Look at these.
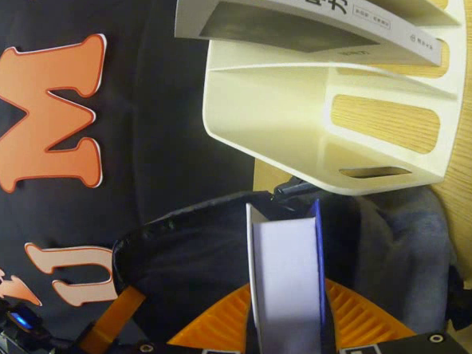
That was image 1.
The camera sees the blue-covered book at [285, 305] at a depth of 10.8 cm.
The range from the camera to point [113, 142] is 51.8 cm.
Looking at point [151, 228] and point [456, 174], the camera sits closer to point [456, 174].
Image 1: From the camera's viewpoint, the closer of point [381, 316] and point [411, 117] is point [381, 316].
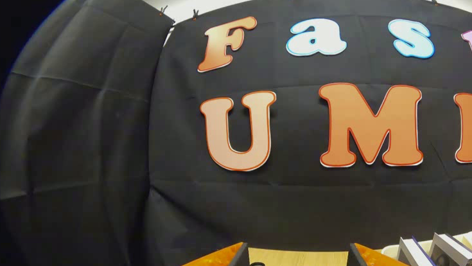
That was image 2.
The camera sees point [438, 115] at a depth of 44.8 cm.
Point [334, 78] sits 61.9 cm from the camera.
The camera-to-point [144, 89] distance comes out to 90.2 cm.
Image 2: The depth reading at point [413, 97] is 49.4 cm.
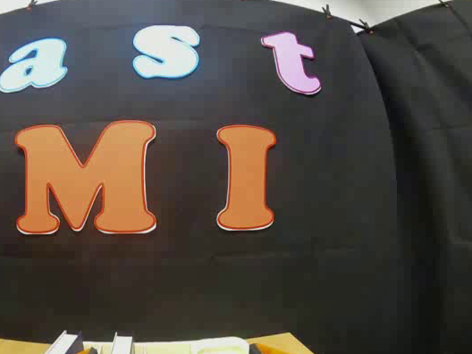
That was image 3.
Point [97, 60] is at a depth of 60.8 cm.
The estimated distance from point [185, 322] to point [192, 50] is 81.8 cm.
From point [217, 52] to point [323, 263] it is 70.5 cm.
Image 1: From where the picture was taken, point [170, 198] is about 64.0 cm away.
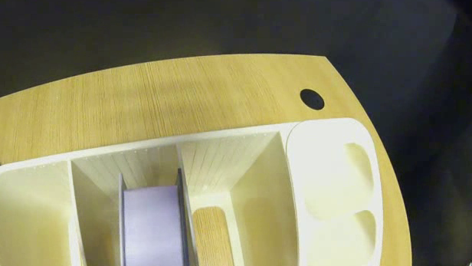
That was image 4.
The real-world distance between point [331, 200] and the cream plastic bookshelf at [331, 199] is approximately 0.2 cm.
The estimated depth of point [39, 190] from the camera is 16.5 cm.
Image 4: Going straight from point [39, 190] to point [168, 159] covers 13.2 cm.
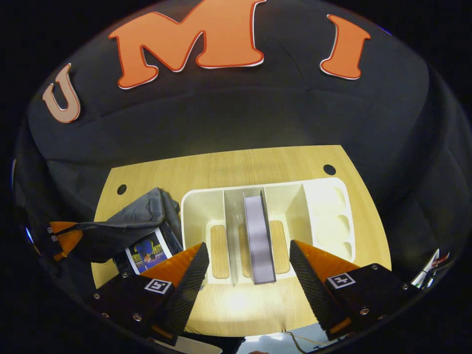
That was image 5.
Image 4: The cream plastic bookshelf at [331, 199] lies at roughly 18.4 cm from the camera.
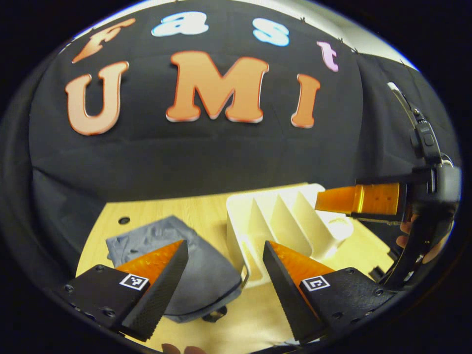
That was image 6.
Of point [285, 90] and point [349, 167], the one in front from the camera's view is point [285, 90].
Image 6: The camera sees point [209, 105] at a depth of 49.5 cm.
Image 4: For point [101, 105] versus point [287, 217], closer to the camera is point [287, 217].
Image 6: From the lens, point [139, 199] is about 62.8 cm away.
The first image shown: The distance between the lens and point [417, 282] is 14.7 cm.
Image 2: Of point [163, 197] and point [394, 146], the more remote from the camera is point [163, 197].
